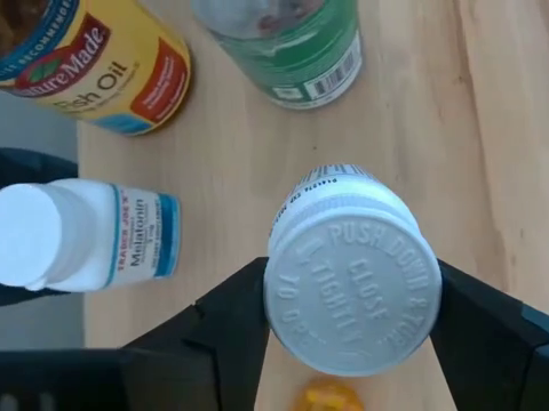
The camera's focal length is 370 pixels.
Reading across the image the way English is read, which one comes earlier, the yellow label located at <101, 62> or the green label located at <301, 63>?
1) the yellow label
2) the green label
Answer:
1) the yellow label
Does nudging the blue-and-white label located at <146, 244> toward the left edge of the picture mean closing in on the green label located at <301, 63> sideways?
1) no
2) yes
Answer:
1) no
Imagine arms parked at each side of the frame. Which arm, left or right, would need to stretch more to reach the yellow label located at <101, 62>?
1) left
2) right
Answer:
2) right
If the round white embossed cap located at <355, 280> slid steadily rightward across the picture while the blue-and-white label located at <146, 244> stayed put, would their side-to-side gap shrink at first?
1) yes
2) no
Answer:
2) no
Making a collage where they overlap and the real depth order is kept, which of the round white embossed cap located at <355, 280> or the blue-and-white label located at <146, 244> goes behind?
1) the round white embossed cap
2) the blue-and-white label
Answer:
2) the blue-and-white label
